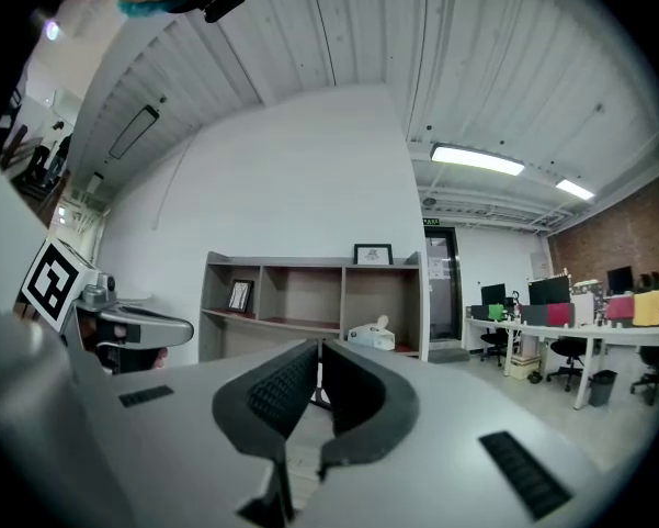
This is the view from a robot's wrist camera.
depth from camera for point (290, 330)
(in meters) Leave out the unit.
0.654

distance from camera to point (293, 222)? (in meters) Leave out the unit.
0.762

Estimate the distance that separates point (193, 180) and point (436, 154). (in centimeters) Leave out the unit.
215.8

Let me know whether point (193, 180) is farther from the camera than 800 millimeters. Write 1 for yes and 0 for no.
1

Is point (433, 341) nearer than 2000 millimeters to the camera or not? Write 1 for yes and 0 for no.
0

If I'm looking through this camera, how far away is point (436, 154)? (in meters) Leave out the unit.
1.229

